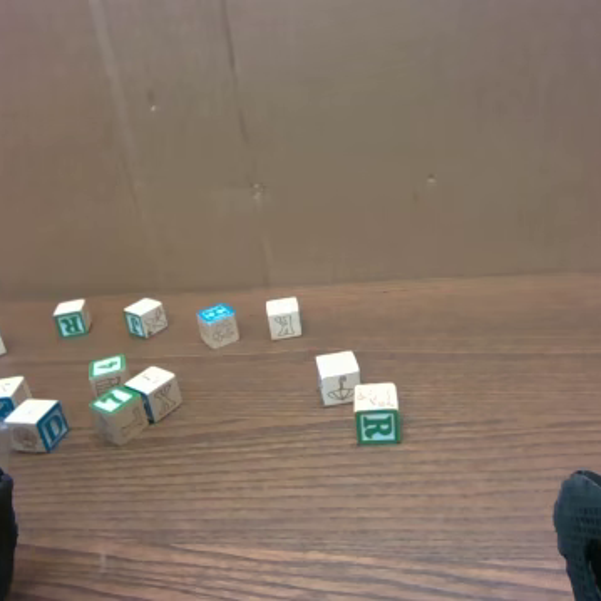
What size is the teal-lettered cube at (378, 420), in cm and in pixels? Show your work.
Actual size ≈ 4.2 cm
Endpoints: (378, 384), (378, 444)
Size in pixels = 444 - 384 = 60 px
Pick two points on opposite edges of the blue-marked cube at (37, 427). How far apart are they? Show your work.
Actual size ≈ 4.3 cm
Endpoints: (28, 401), (46, 451)
Size in pixels = sqrt((46 - 28)^2 + (451 - 401)^2) = 53 px
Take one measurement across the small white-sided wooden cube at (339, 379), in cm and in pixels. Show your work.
Actual size ≈ 3.8 cm
Endpoints: (337, 354), (342, 402)
Size in pixels = sqrt((342 - 337)^2 + (402 - 354)^2) = 48 px
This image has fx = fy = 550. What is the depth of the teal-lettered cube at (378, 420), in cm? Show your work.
Distance from the camera = focal length * actual size / size in pixels = 550 * 4.2 / 60 = 38.5 cm
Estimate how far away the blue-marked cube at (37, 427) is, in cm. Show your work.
Distance from the camera = focal length * actual size / size in pixels = 550 * 4.3 / 53 = 44.6 cm
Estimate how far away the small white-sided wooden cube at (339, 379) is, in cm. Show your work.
Distance from the camera = focal length * actual size / size in pixels = 550 * 3.8 / 48 = 43.5 cm
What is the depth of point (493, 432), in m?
0.378
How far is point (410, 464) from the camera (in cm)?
36.0
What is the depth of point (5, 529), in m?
0.090
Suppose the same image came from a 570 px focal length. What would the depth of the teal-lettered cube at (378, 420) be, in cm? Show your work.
Distance from the camera = focal length * actual size / size in pixels = 570 * 4.2 / 60 = 39.9 cm
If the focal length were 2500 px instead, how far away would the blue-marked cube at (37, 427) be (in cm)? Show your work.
Distance from the camera = focal length * actual size / size in pixels = 2500 * 4.3 / 53 = 202.8 cm
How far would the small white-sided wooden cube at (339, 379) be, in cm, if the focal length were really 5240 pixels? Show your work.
Distance from the camera = focal length * actual size / size in pixels = 5240 * 3.8 / 48 = 414.8 cm
